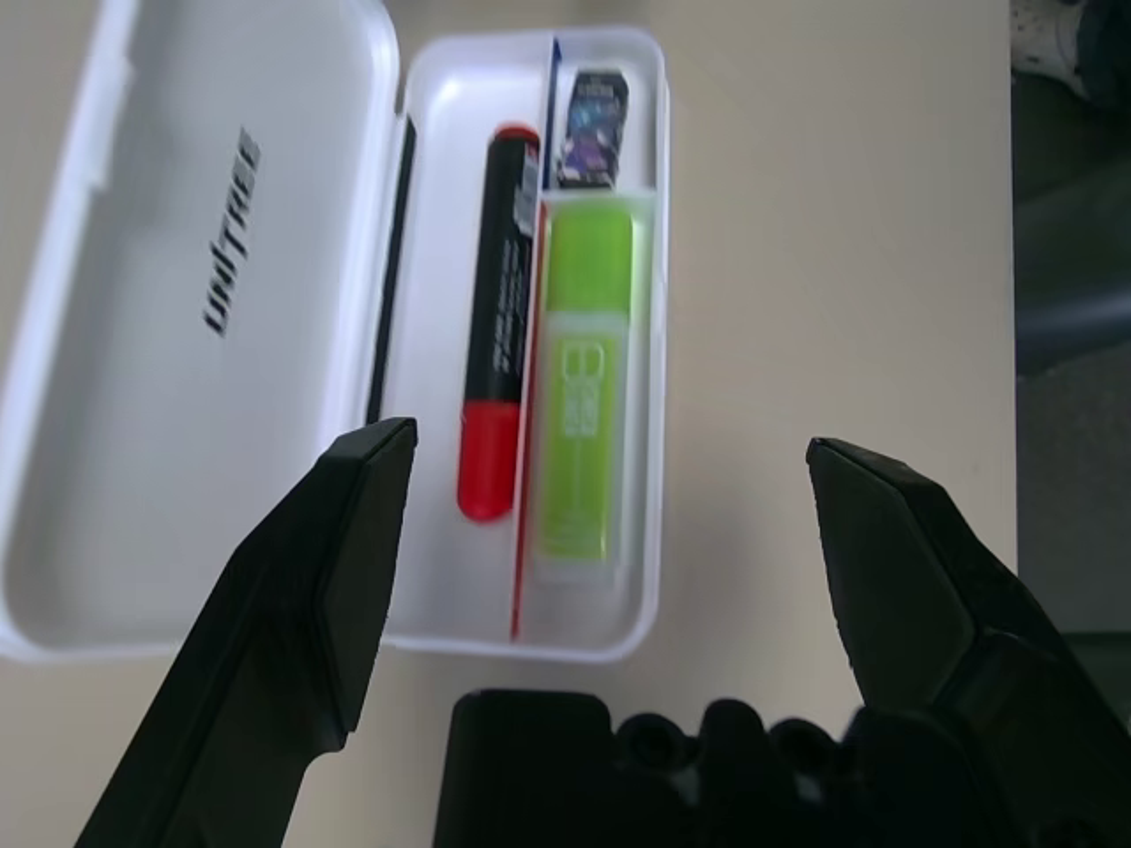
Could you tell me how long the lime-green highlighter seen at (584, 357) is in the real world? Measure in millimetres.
Around 111 mm.
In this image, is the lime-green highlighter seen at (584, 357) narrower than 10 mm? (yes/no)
No.
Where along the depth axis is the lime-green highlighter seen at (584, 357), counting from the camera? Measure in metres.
Around 0.199 m.
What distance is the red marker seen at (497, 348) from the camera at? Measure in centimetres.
Around 20.1 cm.
